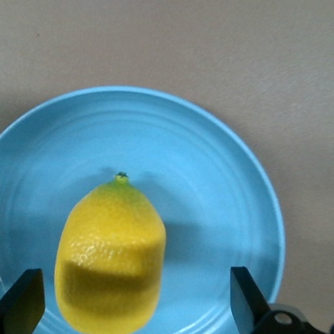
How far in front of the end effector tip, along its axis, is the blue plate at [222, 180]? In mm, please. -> Close to 36 millimeters.
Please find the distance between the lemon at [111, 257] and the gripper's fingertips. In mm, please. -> I'd put it at 19 millimeters.
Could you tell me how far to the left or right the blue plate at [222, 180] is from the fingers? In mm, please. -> Approximately 50 millimeters right.
